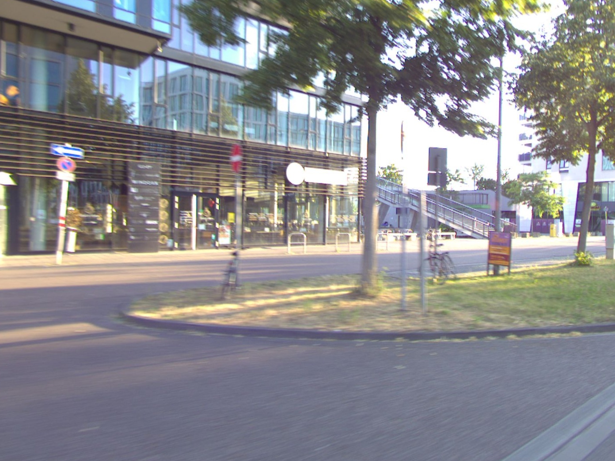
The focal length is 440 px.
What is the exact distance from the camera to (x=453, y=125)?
890 cm

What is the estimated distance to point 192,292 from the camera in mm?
8688

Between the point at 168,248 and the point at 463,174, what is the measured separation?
5269 centimetres

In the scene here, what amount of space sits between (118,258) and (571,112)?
50.0 ft

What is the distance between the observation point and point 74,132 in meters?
16.7

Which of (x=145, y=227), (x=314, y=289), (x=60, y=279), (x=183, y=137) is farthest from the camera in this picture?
(x=183, y=137)

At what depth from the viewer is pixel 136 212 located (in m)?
17.6

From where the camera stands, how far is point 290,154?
22653mm

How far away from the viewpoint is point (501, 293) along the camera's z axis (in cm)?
791

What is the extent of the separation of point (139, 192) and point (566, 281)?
15.0 metres

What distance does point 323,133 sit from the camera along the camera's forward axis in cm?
2444

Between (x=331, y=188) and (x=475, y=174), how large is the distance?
59.4 m

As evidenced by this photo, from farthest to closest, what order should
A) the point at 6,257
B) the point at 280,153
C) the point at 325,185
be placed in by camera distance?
the point at 325,185 > the point at 280,153 > the point at 6,257

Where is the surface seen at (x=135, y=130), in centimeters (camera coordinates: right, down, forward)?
(-701, -397, 1816)

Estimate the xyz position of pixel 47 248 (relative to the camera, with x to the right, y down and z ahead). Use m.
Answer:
(-9.54, 0.63, 16.50)

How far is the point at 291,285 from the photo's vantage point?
9.83m

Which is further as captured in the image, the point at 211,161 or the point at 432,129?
the point at 211,161

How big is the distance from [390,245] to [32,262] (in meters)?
17.0

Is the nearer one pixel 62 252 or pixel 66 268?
pixel 66 268

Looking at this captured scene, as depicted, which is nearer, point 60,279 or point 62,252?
point 60,279

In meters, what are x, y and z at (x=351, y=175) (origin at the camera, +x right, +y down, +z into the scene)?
(2.52, -3.06, 24.98)

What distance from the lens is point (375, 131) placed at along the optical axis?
7.83 metres

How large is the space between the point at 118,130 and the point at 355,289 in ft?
43.7
